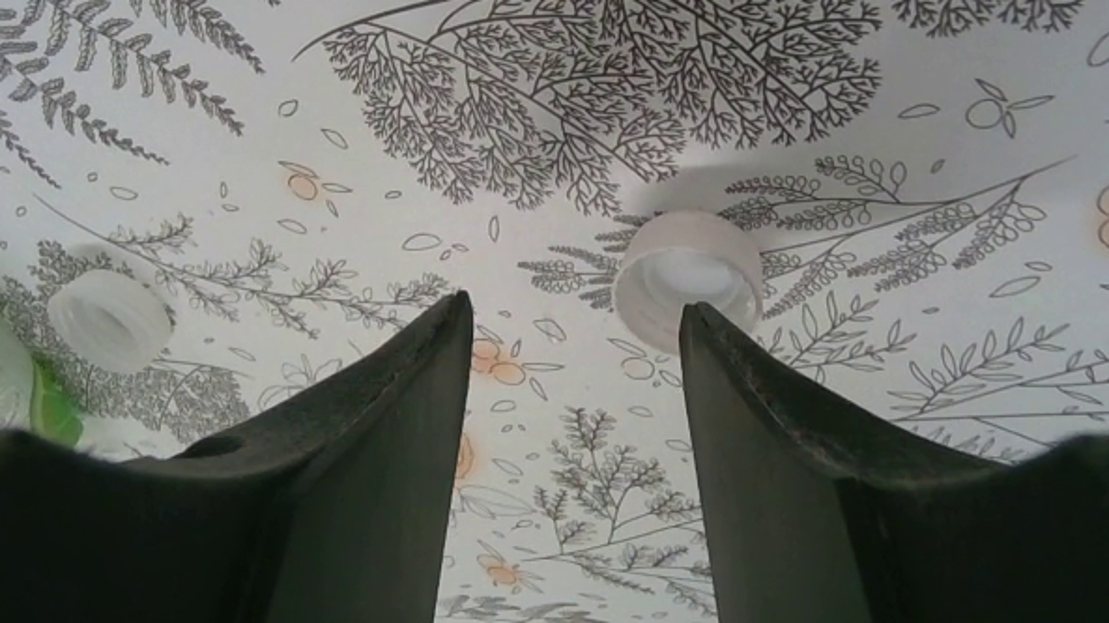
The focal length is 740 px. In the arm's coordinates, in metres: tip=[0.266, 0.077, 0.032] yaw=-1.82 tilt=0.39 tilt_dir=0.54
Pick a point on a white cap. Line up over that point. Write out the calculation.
White cap: pixel (689, 274)
Going straight down, the gripper lands at: (601, 248)
Gap right in the image: about 0.020 m
Gap up in the image: about -0.001 m
Image right, in the arm's axes = (cos(yaw), sin(yaw)) = (cos(-1.82), sin(-1.82)) = (-0.247, -0.969)
Image up, in the arm's axes = (-sin(yaw), cos(yaw)) = (0.969, -0.247)
Move = gap right * image right + gap up * image up = 0.020 * (-0.247, -0.969) + (-0.001) * (0.969, -0.247) = (-0.006, -0.019) m
Goal = tip + move = (0.266, 0.077) + (-0.006, -0.019) = (0.260, 0.058) m
Distance to move = sqrt((-0.006)^2 + (-0.019)^2) = 0.01992 m
Lined up before the move (within 0.02 m)? 0.01992 < 0.02, so yes
